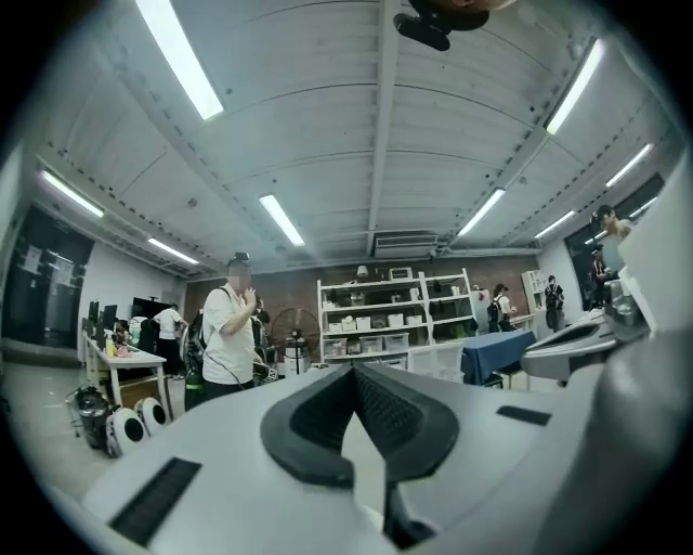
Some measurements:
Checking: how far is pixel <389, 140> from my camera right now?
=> Approx. 1.38 m
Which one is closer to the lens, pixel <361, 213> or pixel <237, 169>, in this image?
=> Pixel <237, 169>
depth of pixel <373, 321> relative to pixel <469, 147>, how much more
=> Approx. 1.54 m
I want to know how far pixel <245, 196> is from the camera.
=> Approx. 1.93 m
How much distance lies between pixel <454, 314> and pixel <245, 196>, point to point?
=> Approx. 4.40 m
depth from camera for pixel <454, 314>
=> Approx. 3.19 m
